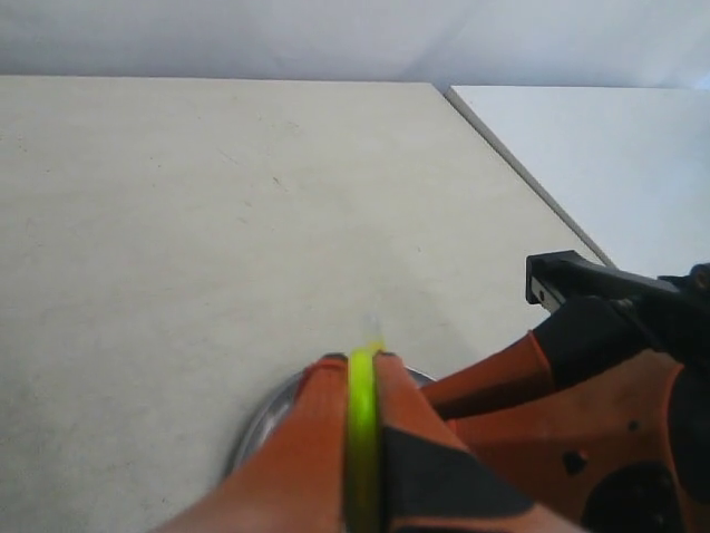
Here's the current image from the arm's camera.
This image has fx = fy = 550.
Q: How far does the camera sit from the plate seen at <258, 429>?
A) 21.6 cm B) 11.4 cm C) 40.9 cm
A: C
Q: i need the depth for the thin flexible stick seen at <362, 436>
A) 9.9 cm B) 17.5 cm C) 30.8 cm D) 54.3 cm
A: A
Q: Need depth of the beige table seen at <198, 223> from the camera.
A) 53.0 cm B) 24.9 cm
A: A
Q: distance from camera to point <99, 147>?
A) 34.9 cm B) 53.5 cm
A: B
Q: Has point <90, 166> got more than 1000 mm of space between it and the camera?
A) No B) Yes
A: A
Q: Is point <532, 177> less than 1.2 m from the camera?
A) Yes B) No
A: A
